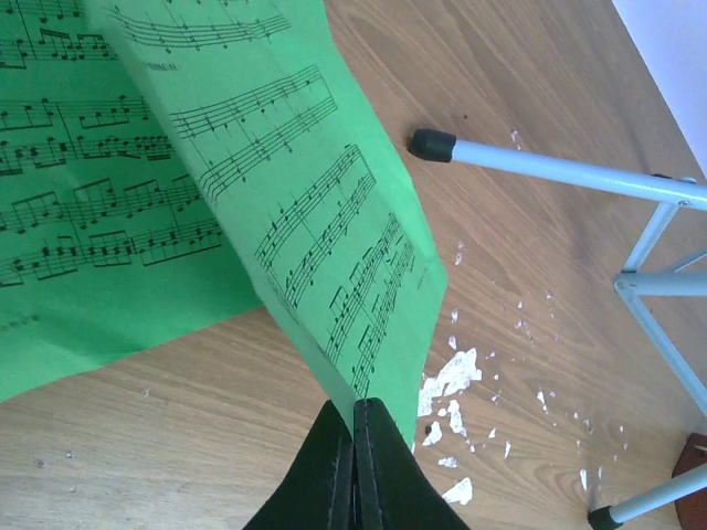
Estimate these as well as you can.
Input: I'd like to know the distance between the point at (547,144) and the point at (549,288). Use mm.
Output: Just about 129 mm.
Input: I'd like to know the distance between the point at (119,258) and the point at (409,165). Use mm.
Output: Just about 181 mm.
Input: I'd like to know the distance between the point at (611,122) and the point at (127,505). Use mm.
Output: Just about 539 mm.
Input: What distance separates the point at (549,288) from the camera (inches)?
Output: Looks like 14.9 in.
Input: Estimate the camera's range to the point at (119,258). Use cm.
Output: The camera is 16.1 cm from the point at (119,258).
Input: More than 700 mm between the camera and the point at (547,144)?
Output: no
